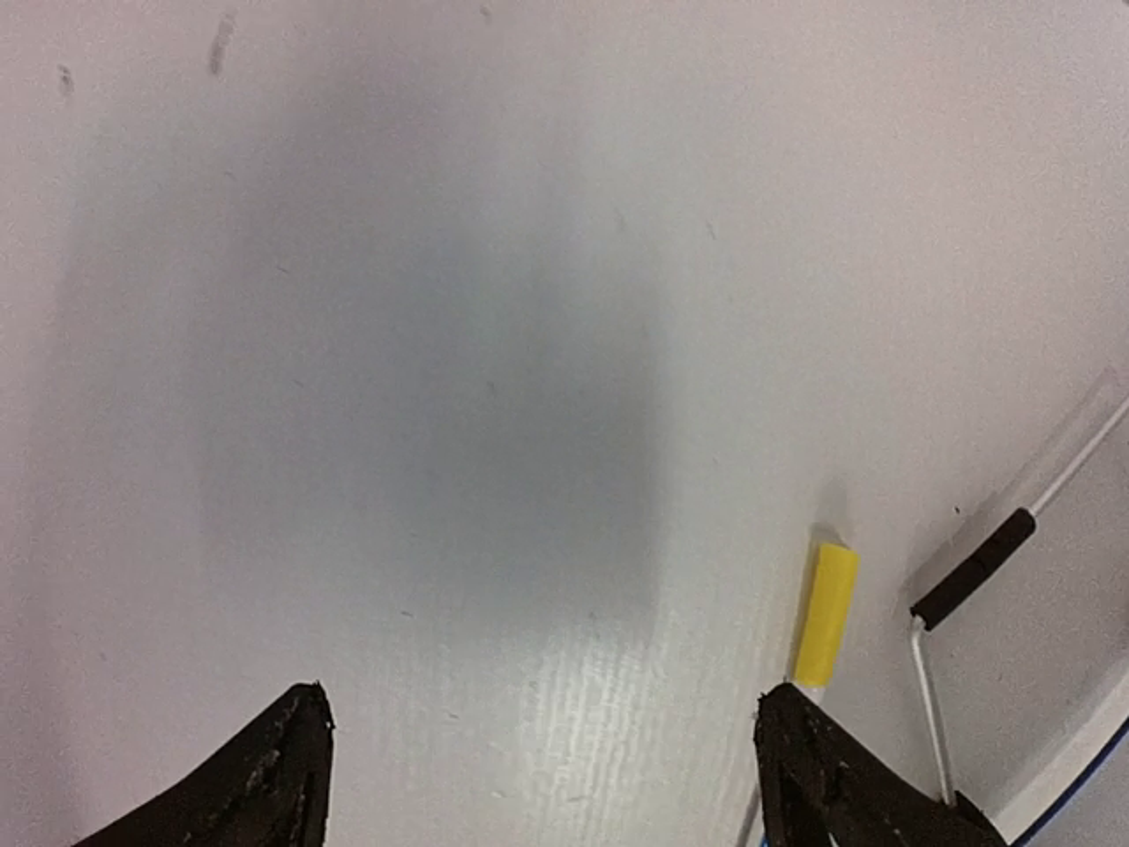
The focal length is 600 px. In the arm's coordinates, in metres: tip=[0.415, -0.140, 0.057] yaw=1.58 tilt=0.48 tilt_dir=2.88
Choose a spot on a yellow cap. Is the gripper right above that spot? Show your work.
Yellow cap: pixel (837, 563)
Spot straight below the gripper: (520, 613)
Error right in the image ≈ 0.092 m
Error up in the image ≈ 0.009 m
Image right, in the arm's axes = (cos(yaw), sin(yaw)) = (cos(1.58), sin(1.58)) = (-0.009, 1.000)
Image up, in the arm's axes = (-sin(yaw), cos(yaw)) = (-1.000, -0.009)
Move = error right * image right + error up * image up = 0.092 * (-0.009, 1.000) + 0.009 * (-1.000, -0.009) = (-0.010, 0.092) m
Target = tip + move = (0.415, -0.140) + (-0.010, 0.092) = (0.405, -0.048) m
Length of the move = sqrt((-0.010)^2 + 0.092^2) = 0.093 m
Lined up (within 0.02 m)? 0.093 >= 0.02, so no
